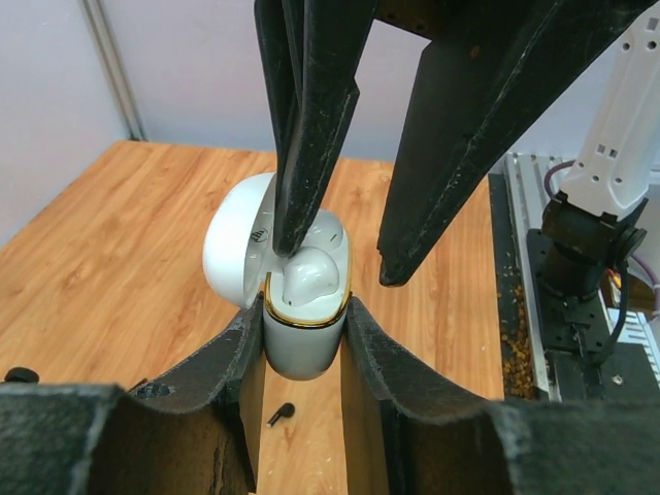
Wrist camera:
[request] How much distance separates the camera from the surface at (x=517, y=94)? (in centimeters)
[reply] Looks like 9.4 cm.
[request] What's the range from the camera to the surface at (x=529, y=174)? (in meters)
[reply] It's roughly 0.747 m from the lens.
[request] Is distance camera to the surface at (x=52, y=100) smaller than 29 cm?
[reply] Nope
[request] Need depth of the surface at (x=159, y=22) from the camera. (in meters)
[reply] Around 0.759 m.
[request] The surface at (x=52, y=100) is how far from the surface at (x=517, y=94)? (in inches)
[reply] ~32.0 in
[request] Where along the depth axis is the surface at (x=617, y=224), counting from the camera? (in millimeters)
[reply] The camera is 443 mm from the surface at (x=617, y=224).
